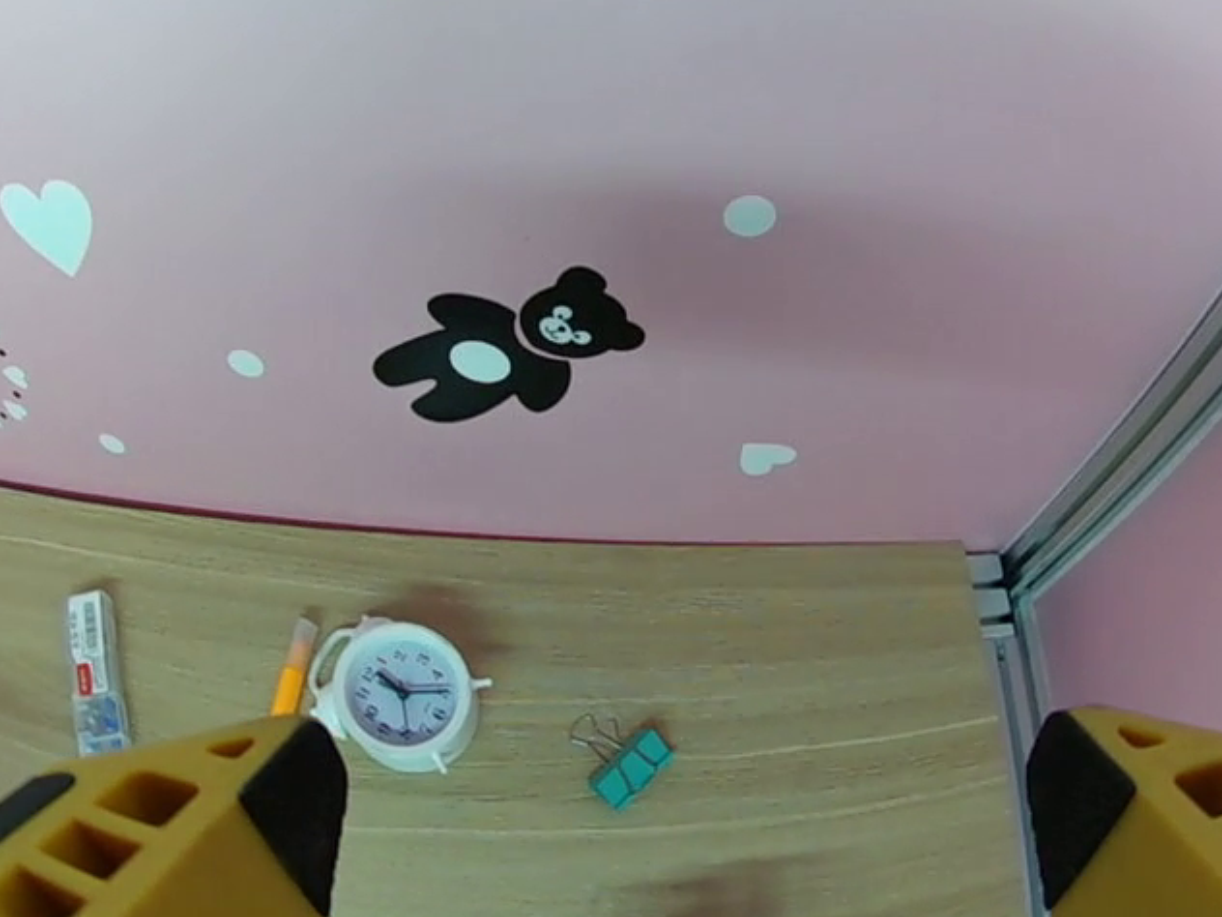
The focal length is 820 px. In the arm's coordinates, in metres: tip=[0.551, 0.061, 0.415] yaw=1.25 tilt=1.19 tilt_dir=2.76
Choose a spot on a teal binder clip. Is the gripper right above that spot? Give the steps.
Teal binder clip: at (637, 761)
Going straight down, the gripper lands at: (578, 906)
Offset right in the picture ~ 0.031 m
Offset up in the picture ~ 0.095 m
Picture right, in the arm's axes = (cos(yaw), sin(yaw)) = (cos(1.25), sin(1.25)) = (0.315, 0.949)
Picture up, in the arm's axes = (-sin(yaw), cos(yaw)) = (-0.949, 0.315)
Move = offset right * picture right + offset up * picture up = 0.031 * (0.315, 0.949) + 0.095 * (-0.949, 0.315) = (-0.080, 0.059) m
Target = tip + move = (0.551, 0.061) + (-0.080, 0.059) = (0.471, 0.120) m
Distance to move = sqrt((-0.080)**2 + 0.059**2) = 0.099 m
Lined up (within 0.02 m)? 0.099 >= 0.02, so no
